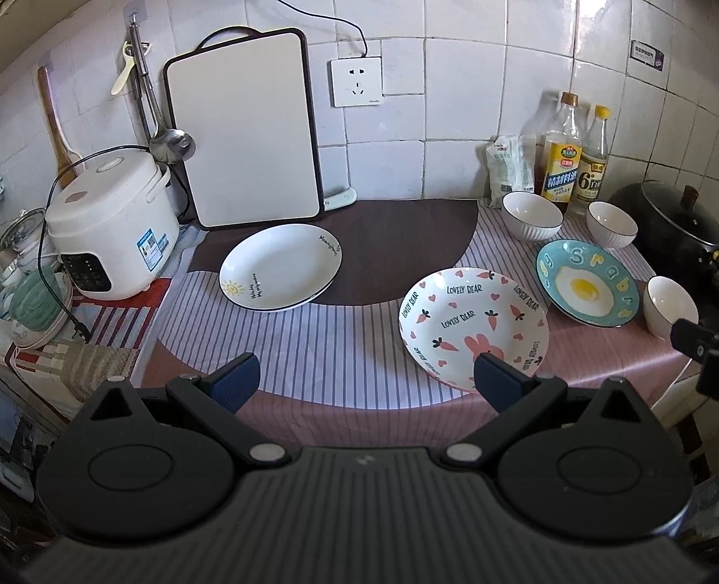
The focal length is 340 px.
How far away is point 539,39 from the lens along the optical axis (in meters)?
0.421

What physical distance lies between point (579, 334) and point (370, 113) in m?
0.513

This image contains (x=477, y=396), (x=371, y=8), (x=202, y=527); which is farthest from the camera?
(x=371, y=8)

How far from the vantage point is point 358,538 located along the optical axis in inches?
1.58

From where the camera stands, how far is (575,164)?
536 millimetres

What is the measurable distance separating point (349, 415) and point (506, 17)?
676 mm

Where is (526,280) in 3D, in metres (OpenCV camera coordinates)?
(0.261, -0.006, 0.489)

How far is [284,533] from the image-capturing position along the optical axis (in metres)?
0.040

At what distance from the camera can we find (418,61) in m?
0.481

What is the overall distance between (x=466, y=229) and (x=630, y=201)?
20.96 inches

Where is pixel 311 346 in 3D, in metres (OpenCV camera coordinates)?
(-0.068, 0.081, 0.428)

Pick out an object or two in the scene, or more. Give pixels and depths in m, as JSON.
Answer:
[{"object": "white sun-print plate", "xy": [279, 267], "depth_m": 0.536}, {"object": "leaning white cutting board", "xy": [244, 130], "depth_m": 0.528}]

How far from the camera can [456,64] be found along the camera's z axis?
480 millimetres

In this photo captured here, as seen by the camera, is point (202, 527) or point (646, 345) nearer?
point (202, 527)

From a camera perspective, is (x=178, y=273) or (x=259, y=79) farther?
(x=178, y=273)

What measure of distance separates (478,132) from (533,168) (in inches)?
5.59

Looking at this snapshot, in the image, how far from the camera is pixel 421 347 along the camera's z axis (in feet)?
1.318

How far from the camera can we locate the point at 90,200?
0.382 metres
